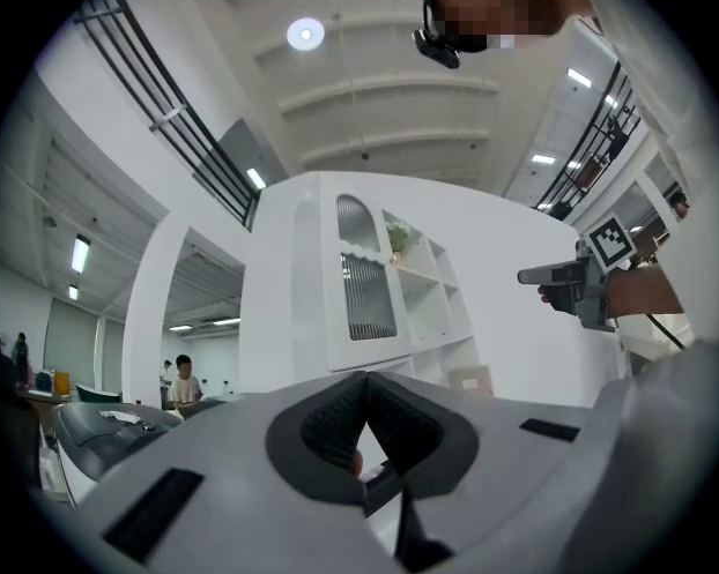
Can you see whether point (283, 133) or point (231, 371) is farther from the camera? Answer: point (231, 371)
By what amount is point (406, 292) deeper than point (400, 315) (m)? Digits only. Answer: 0.44
farther from camera: point (239, 395) or point (509, 183)? Answer: point (509, 183)
Tell me if point (288, 235) is beyond 4 m from the camera. Yes or no? Answer: no
If I drew a straight line from point (288, 235) to point (509, 183), how long would it be (m)? Digits only. Answer: 6.86
Judging from the image, how far is point (231, 371) from point (406, 292) (m)? Digits only. Answer: 5.80
